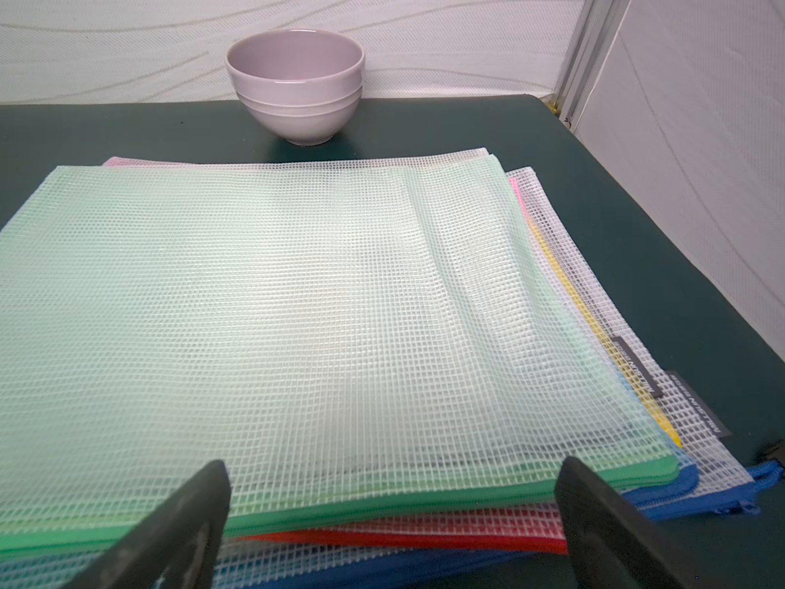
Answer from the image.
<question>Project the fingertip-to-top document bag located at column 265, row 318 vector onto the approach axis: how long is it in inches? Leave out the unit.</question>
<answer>4.2</answer>
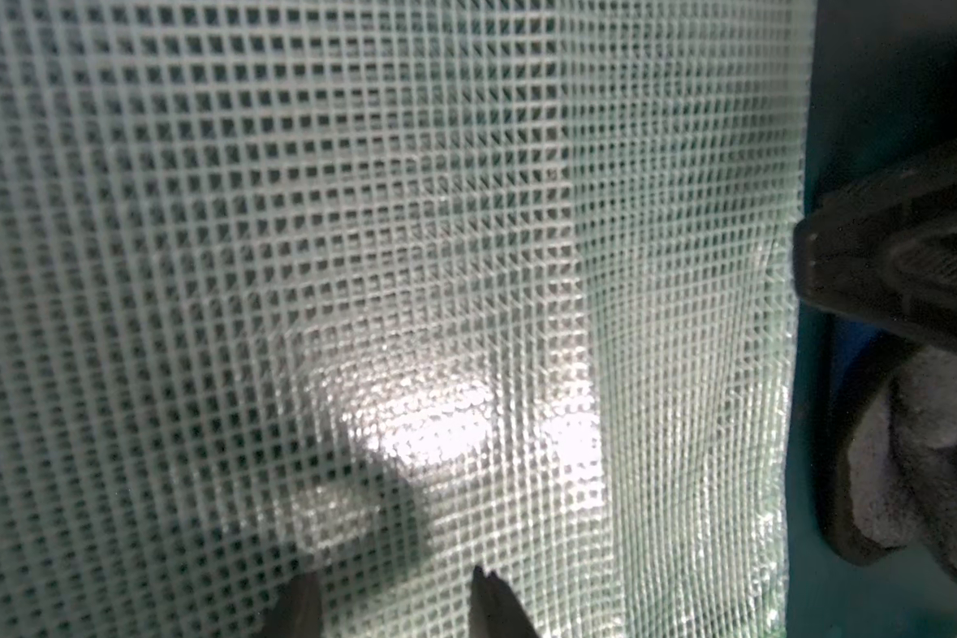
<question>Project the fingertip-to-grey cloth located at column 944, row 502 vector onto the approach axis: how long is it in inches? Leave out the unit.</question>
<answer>2.0</answer>
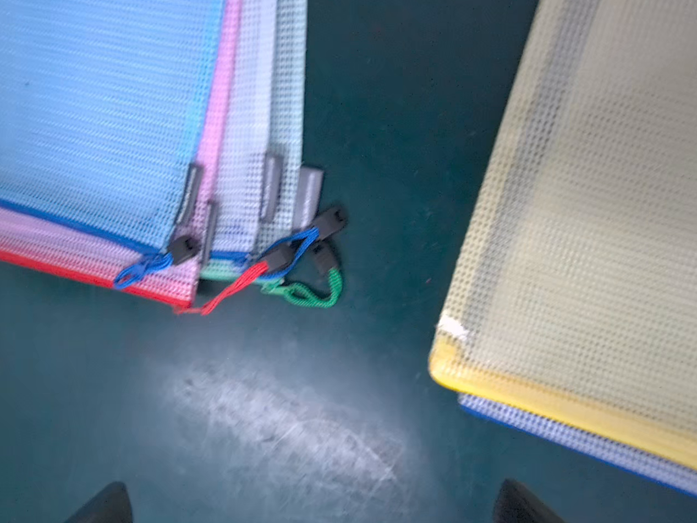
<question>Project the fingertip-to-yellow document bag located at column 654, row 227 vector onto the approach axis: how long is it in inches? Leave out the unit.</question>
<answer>4.4</answer>
